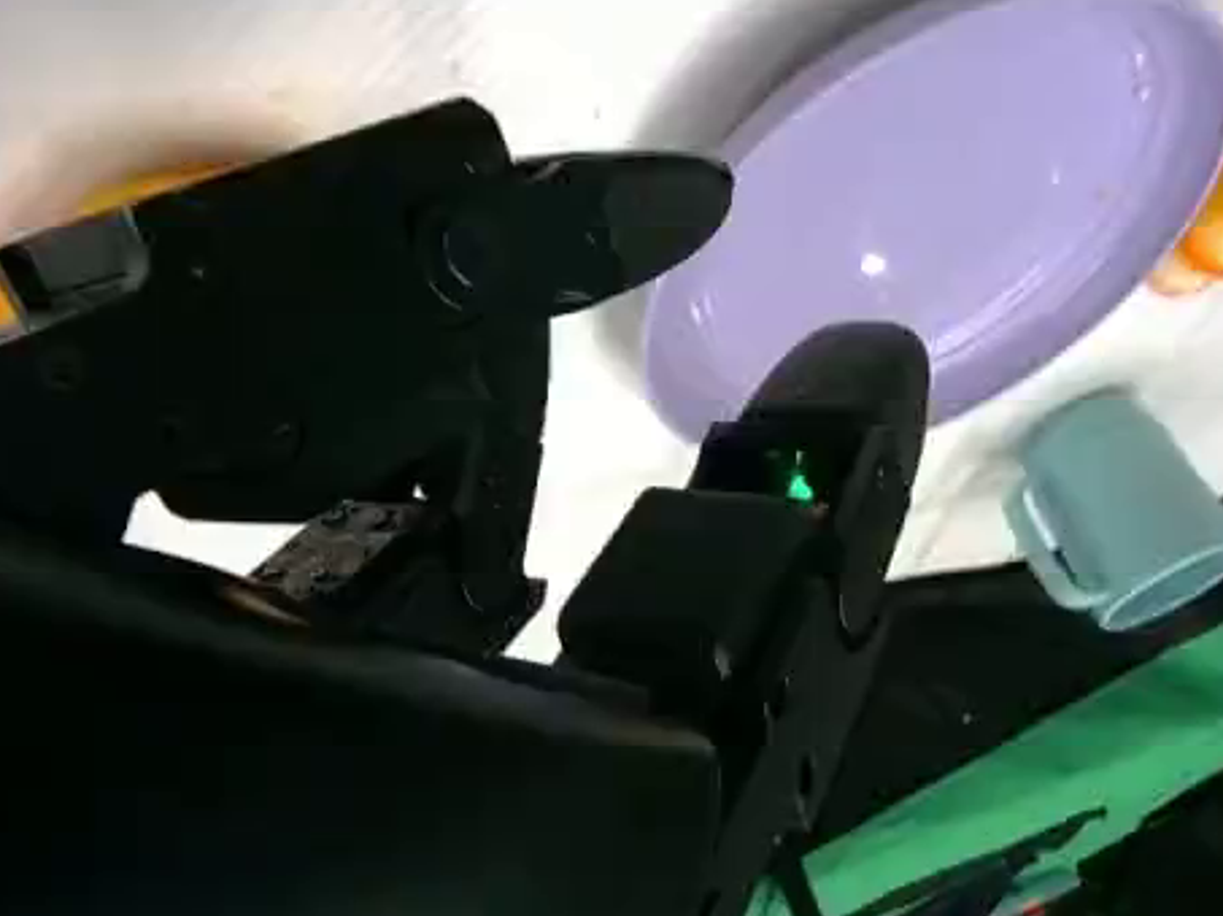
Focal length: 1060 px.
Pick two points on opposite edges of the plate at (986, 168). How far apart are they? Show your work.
Actual span ≈ 18.2 cm
Edges: (650, 399), (1217, 21)
Apparent span = sqrt((1217 - 650)^2 + (399 - 21)^2) = 681 px
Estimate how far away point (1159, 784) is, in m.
1.170
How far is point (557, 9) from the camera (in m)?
0.227
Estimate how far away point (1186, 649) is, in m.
1.064
